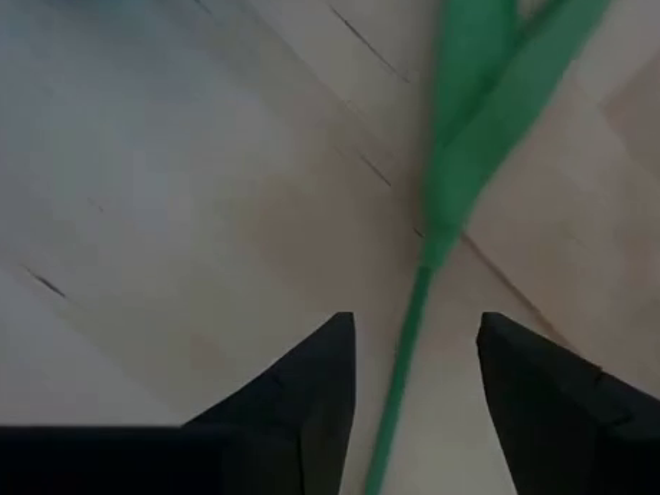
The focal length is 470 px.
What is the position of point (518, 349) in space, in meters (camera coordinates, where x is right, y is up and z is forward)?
(0.034, -0.018, 0.080)

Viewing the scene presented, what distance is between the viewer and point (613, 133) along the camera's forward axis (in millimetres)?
109

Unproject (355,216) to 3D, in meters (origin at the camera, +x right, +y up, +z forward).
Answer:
(0.007, 0.008, 0.117)

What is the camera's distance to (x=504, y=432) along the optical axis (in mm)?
87

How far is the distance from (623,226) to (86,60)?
13.9 cm

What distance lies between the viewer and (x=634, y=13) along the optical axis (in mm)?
104

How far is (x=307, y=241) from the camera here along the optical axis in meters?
0.12

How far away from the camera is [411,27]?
109 millimetres

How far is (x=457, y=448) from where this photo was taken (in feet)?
0.41

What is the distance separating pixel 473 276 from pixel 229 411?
0.247 ft

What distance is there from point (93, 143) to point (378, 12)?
0.250 ft

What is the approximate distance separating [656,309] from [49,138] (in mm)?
160

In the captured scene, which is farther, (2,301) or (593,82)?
(2,301)

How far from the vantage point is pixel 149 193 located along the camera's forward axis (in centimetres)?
12.0

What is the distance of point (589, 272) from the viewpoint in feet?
0.37

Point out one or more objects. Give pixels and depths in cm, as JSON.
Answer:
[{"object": "green stem", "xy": [410, 335], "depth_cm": 12.0}]
